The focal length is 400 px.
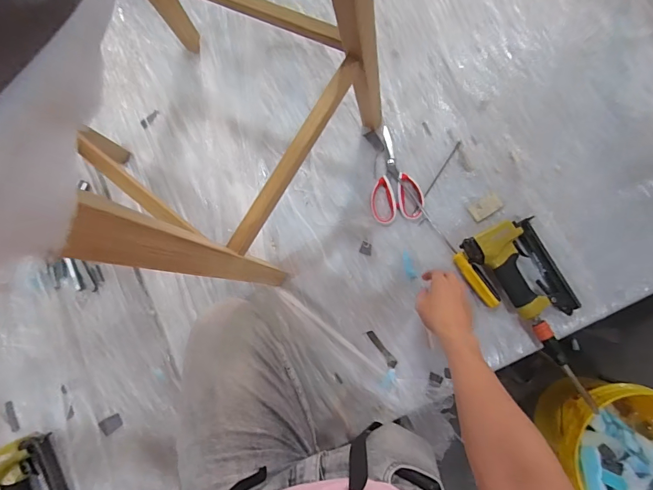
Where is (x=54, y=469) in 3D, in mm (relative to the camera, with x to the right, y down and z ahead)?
(-501, 416, 786)

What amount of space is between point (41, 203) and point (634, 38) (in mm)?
977

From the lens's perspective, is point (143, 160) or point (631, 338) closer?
point (143, 160)

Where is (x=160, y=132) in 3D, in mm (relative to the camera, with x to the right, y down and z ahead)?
(-343, -235, 867)

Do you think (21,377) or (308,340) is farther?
(21,377)

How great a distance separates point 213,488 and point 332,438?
0.258 metres

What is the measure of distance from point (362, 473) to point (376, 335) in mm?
286

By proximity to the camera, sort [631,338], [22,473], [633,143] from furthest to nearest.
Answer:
1. [631,338]
2. [22,473]
3. [633,143]

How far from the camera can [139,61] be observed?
35.30 inches

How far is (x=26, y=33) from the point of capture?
180mm

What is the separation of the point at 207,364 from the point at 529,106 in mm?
737

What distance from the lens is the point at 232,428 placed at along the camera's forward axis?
54.6cm

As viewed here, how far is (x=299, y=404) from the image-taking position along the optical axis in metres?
0.673

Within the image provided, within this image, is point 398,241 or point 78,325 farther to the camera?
point 78,325

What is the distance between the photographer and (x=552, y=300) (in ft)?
2.179

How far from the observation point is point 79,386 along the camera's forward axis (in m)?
0.807

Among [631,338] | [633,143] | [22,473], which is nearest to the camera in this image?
[633,143]

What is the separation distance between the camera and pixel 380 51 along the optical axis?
0.797 meters

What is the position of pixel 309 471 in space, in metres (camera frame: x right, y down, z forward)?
(-0.020, 0.286, 0.509)

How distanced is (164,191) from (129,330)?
284 mm

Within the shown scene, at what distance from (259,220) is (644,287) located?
67.1 cm

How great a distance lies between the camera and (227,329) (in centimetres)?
64.0

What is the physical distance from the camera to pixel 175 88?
873mm
